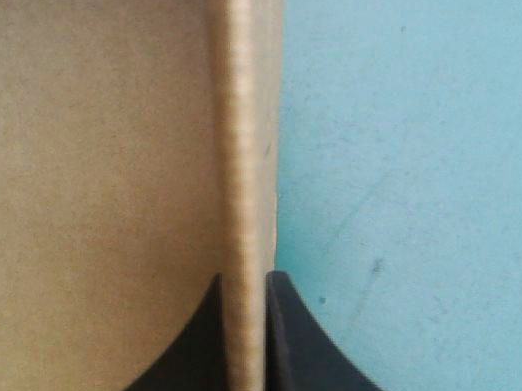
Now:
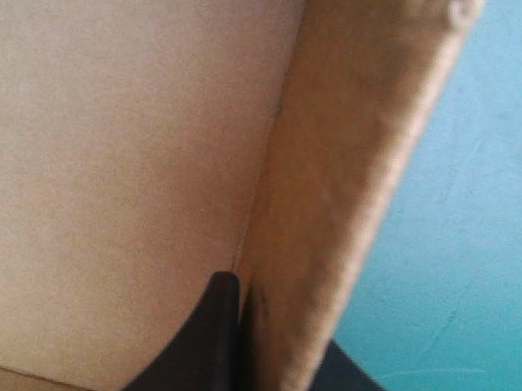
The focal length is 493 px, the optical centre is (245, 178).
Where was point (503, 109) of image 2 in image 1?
[287, 174]
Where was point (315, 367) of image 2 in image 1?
on the gripper
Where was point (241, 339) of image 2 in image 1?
on the gripper
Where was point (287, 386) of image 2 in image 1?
on the gripper
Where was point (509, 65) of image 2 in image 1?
[290, 151]
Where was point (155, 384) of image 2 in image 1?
on the gripper
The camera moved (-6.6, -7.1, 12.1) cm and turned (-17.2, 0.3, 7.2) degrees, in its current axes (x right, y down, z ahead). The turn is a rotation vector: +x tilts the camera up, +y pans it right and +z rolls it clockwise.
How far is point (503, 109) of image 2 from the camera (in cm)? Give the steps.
In image 1: (287, 174)
Lens distortion: small
With the camera's turn undone = (287, 174) rotated by (17.2, -0.3, -7.2) degrees = (276, 16)
Disparity in x = 276 - 503 = -227 px
Pixels from centre = 276 - 245 = 31 px
Depth = (focal length * move right - pixels from centre * move ahead) / disparity = (493 * (-6.6) - 31 * 12.1) / (-227) = (-3253.8 - 375.1) / (-227) = -3628.9 / (-227) = 16.0 cm
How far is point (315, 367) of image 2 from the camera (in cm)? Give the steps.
In image 1: it moves with the camera, so can't triangulate
Depth ≈ 7.6 cm
